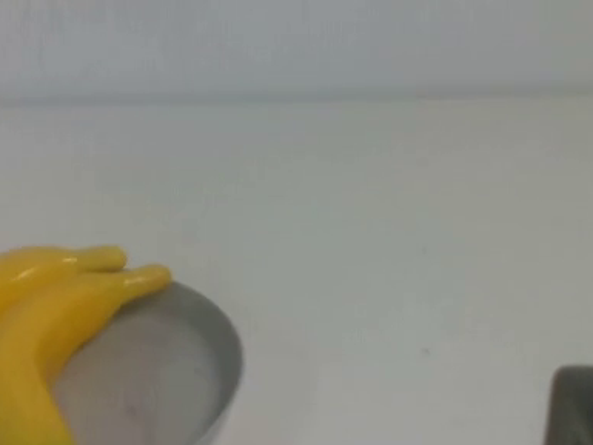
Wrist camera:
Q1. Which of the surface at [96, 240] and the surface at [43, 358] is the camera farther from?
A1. the surface at [96, 240]

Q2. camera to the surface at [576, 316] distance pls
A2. 0.498 metres

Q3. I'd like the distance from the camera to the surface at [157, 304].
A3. 0.490 metres

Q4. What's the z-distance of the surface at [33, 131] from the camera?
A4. 0.762 metres

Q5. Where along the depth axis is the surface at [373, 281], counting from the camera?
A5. 0.532 metres

